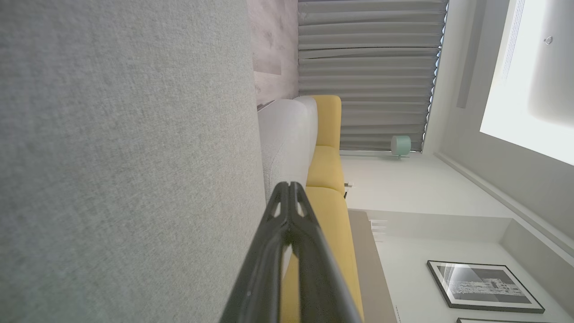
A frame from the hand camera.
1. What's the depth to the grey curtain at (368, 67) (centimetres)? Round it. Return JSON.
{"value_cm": 321}
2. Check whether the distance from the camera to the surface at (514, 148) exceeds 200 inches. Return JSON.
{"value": false}
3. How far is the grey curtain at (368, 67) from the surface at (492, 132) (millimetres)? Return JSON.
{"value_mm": 1770}
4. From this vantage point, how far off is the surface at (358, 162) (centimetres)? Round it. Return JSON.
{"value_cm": 315}
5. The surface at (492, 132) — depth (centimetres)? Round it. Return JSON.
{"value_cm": 240}
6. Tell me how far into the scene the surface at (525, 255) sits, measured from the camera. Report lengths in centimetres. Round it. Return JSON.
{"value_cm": 166}
